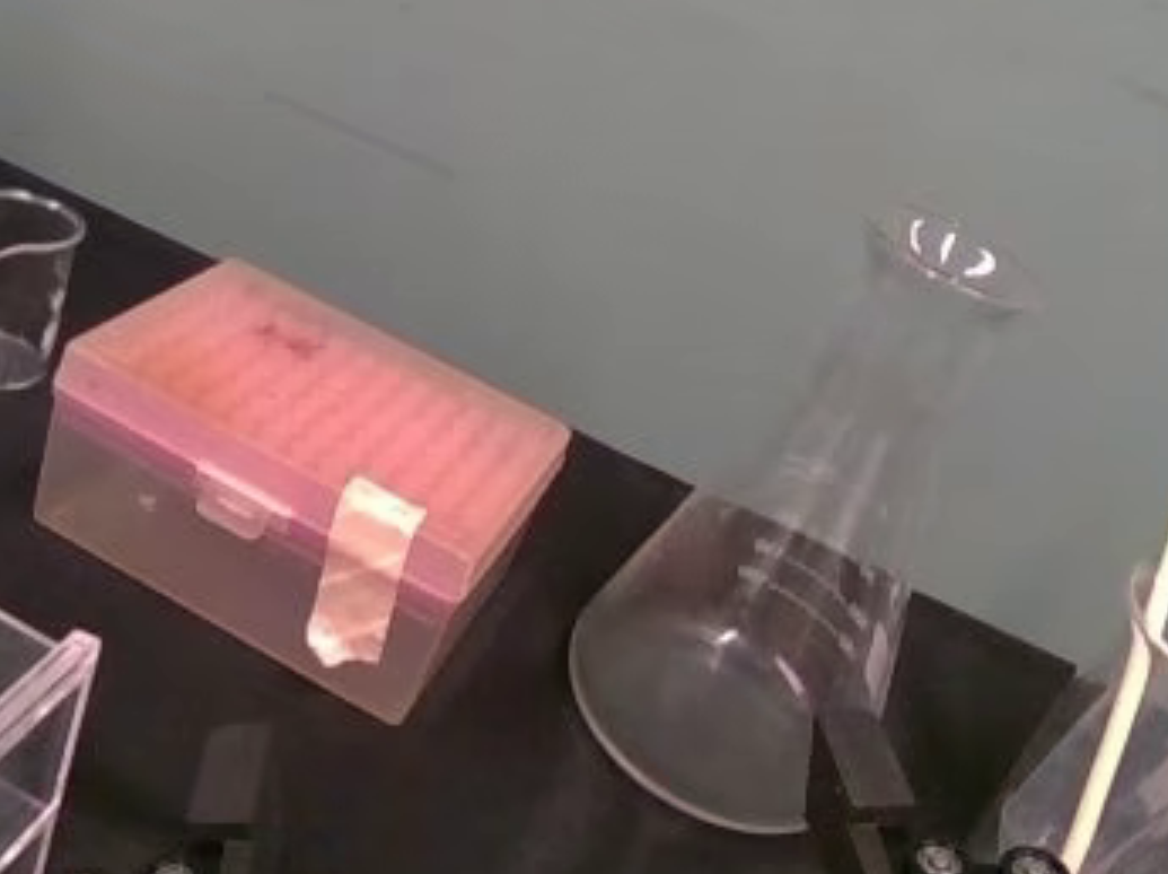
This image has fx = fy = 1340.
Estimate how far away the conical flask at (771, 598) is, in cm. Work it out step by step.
True size ≈ 15.6 cm
Opposite edges: (648, 789), (996, 251)
Apparent size = √((996 - 648)² + (789 - 251)²) = 641 px
Distance = focal length · true size / apparent size = 1340 · 15.6 / 641 = 32.6 cm
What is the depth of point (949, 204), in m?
0.669
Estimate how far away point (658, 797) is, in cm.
33.6
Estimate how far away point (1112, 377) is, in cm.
66.7
